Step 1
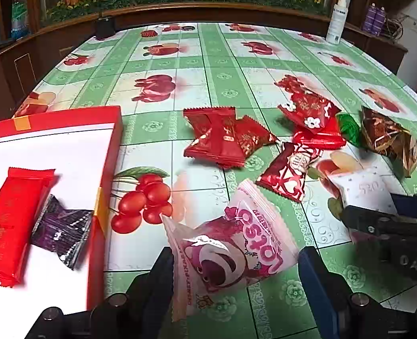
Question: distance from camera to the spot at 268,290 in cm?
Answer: 14.6

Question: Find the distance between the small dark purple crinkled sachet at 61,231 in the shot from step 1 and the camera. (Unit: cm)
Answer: 14.8

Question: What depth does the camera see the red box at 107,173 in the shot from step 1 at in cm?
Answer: 19.1

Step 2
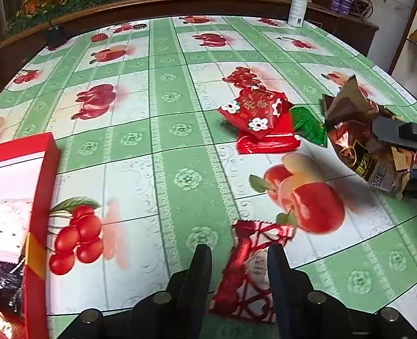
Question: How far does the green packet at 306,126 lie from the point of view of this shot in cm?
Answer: 24.2

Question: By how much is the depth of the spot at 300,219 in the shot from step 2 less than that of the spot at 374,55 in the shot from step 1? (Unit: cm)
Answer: 103.4

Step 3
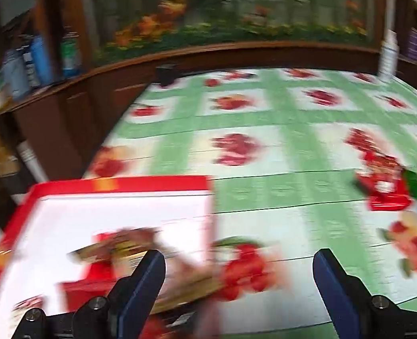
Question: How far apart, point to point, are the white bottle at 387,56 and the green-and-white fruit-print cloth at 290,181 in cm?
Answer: 61.6

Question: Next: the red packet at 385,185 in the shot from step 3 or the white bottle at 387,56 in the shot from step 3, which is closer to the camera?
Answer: red packet

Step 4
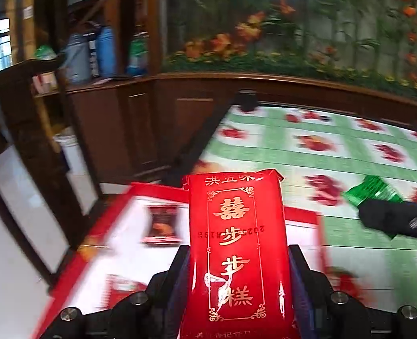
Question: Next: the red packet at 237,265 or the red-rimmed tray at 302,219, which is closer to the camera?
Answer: red packet

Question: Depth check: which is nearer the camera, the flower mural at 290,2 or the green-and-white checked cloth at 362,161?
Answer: green-and-white checked cloth

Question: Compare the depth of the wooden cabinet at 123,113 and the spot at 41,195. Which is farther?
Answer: wooden cabinet at 123,113

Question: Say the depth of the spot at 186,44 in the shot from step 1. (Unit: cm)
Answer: 48.6

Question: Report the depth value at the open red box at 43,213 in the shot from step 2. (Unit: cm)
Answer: 17.0

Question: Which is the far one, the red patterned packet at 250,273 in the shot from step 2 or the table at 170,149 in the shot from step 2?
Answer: table

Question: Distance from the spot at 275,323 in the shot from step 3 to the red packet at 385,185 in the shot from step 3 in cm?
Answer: 20.0

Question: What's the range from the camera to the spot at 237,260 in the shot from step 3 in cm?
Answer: 21.7

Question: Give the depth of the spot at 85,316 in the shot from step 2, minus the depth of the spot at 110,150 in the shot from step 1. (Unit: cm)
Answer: -14.5

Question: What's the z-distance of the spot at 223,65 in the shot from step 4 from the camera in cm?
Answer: 135.7

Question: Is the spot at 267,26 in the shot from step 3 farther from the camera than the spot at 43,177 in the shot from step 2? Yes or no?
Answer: yes

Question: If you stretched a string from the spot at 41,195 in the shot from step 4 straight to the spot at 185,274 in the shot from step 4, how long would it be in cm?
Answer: 57.5

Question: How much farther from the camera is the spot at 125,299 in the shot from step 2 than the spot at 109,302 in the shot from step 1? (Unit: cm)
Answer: 7.0

